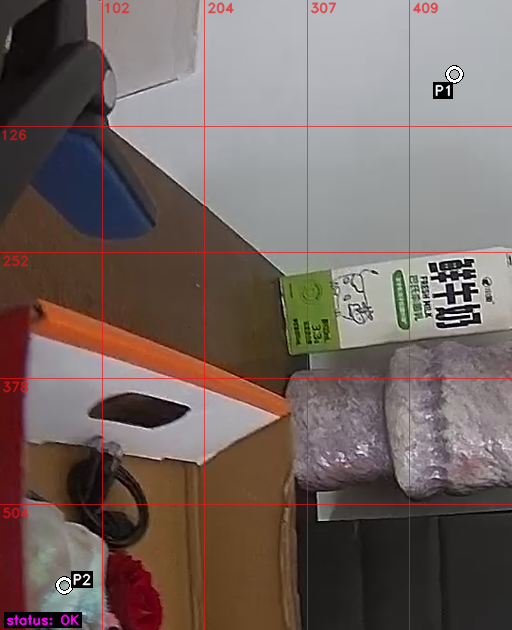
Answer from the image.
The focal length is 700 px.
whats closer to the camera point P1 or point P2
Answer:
Point P2.
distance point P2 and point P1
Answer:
71.4 centimeters.
